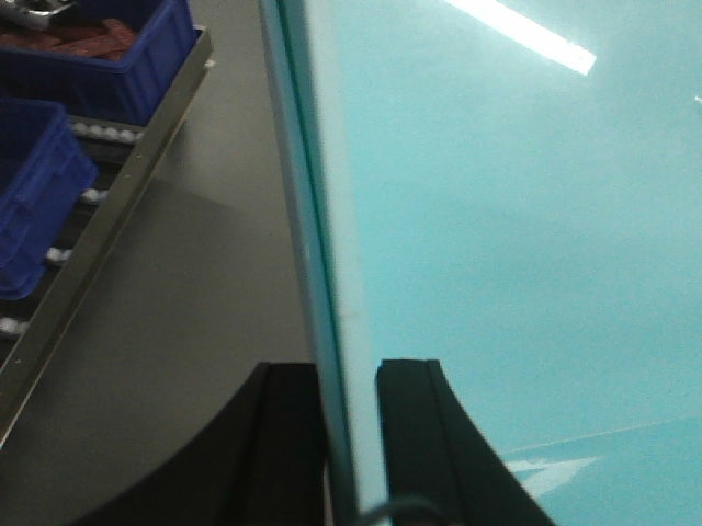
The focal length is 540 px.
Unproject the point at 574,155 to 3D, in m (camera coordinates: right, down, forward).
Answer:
(0.092, -0.033, 0.212)

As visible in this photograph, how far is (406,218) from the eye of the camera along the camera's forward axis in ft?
0.687

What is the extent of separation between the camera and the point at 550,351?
22.0 cm

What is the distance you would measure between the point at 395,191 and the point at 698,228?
4.54 inches

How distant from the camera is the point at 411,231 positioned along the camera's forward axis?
211mm

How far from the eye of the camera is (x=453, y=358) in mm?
221

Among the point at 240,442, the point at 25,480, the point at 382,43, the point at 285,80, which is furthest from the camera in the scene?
the point at 25,480

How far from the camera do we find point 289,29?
11.7 cm

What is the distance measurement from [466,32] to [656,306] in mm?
135

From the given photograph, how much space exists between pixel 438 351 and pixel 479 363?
0.69 inches

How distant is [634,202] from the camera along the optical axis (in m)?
0.218

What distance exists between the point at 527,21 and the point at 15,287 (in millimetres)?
955

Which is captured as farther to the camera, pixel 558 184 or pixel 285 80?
pixel 558 184

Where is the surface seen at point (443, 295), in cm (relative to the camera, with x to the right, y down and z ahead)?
(4.2, 2.2, 21.7)

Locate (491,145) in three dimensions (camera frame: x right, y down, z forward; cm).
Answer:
(5.8, -3.6, 20.6)

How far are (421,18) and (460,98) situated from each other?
0.032m

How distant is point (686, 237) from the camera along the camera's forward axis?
224 mm

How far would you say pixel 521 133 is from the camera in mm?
206

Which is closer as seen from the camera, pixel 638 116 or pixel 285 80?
pixel 285 80

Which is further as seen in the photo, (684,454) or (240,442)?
(684,454)

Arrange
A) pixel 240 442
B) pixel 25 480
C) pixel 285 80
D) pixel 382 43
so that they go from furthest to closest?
1. pixel 25 480
2. pixel 382 43
3. pixel 285 80
4. pixel 240 442

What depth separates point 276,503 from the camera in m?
0.066

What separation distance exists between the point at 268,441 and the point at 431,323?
0.475 ft
